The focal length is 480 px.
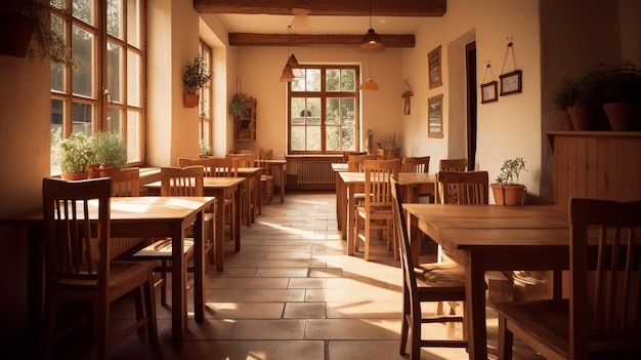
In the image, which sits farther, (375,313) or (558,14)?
(558,14)

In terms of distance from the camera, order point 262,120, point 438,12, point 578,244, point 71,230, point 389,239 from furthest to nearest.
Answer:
1. point 262,120
2. point 438,12
3. point 389,239
4. point 71,230
5. point 578,244

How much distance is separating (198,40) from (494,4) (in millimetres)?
4097

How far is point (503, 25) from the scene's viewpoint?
4633 millimetres

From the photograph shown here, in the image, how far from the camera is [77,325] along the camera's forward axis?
242 centimetres

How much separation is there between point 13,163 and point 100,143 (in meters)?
0.82

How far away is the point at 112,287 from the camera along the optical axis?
7.20ft

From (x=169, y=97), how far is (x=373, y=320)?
3.79m

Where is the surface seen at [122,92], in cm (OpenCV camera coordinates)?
(-201, -88, 485)

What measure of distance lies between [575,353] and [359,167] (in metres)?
4.56

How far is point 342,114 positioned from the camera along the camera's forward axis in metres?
10.7

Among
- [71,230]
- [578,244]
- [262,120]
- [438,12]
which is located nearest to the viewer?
[578,244]

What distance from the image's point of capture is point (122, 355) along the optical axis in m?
2.50

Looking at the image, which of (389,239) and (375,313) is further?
(389,239)

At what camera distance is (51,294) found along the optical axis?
2.20 m

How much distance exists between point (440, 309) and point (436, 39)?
19.4 feet

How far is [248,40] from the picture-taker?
952 centimetres

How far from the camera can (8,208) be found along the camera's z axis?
258 cm

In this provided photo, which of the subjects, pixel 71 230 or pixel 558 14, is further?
pixel 558 14

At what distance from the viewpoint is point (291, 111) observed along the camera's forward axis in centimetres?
1066

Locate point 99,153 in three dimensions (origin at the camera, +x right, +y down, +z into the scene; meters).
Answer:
(-1.55, -0.19, 3.37)

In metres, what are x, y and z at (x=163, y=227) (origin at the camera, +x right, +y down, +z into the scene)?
(-0.81, 0.24, 2.45)

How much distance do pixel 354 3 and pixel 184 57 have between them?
8.62 ft
